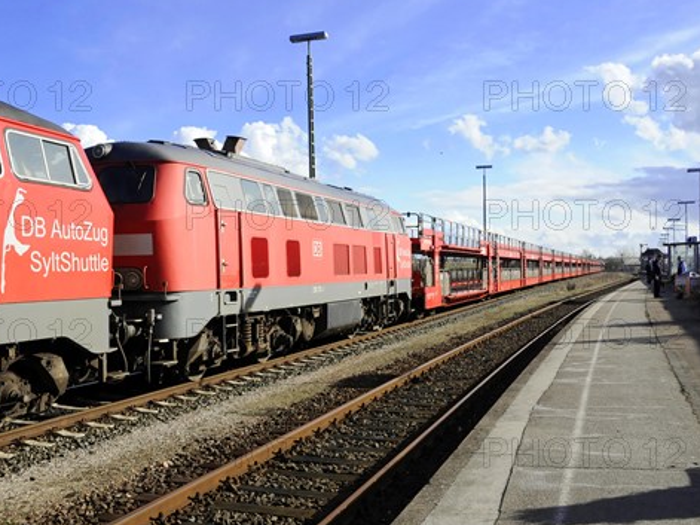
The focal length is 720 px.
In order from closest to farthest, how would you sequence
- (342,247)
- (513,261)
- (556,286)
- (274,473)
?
(274,473), (342,247), (513,261), (556,286)

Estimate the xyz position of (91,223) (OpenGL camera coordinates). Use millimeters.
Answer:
(-3070, 459, -8450)

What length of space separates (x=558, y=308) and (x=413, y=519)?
27512 mm

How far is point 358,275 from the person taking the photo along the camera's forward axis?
1808 cm

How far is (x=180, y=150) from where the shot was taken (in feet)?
36.1

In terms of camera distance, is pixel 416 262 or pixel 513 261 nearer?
pixel 416 262

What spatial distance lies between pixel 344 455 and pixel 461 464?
4.96ft

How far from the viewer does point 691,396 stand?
943 cm

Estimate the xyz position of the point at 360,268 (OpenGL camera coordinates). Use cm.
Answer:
(26, -15, -1822)

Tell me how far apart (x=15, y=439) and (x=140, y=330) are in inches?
104

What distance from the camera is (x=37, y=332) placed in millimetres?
7454

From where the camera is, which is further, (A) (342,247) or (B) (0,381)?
(A) (342,247)

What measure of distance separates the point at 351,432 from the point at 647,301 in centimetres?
2719

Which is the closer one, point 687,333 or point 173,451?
point 173,451

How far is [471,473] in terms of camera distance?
20.3 feet

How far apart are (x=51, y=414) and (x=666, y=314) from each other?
66.8ft

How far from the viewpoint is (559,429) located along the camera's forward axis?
7.77 meters

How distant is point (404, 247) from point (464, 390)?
463 inches

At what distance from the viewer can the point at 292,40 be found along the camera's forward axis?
2084cm

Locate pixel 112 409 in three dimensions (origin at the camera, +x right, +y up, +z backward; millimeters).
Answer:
(-3017, -1866, -9064)

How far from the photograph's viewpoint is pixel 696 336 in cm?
1646

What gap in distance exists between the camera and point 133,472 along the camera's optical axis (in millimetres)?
6703

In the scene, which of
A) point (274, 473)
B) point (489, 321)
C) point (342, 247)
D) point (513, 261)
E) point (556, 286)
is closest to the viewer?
point (274, 473)
